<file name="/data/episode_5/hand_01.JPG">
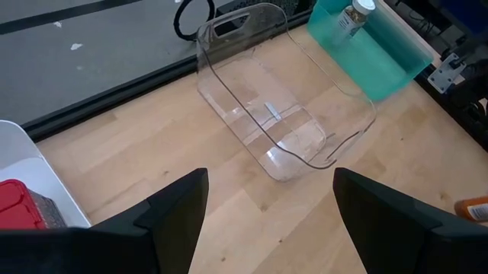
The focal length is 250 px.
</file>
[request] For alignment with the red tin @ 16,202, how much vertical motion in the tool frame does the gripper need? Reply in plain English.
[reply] Should be 68 mm down.
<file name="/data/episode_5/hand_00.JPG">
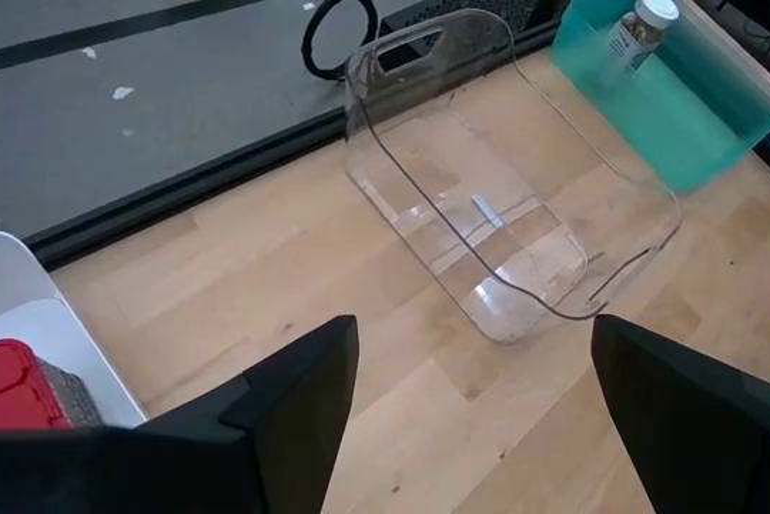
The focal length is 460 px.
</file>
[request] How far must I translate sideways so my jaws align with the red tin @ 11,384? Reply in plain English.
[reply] Close to 206 mm left.
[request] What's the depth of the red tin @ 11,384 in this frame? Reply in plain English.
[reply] Maybe 215 mm.
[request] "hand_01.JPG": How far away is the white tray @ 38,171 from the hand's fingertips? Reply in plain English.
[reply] 326 mm, roughly.
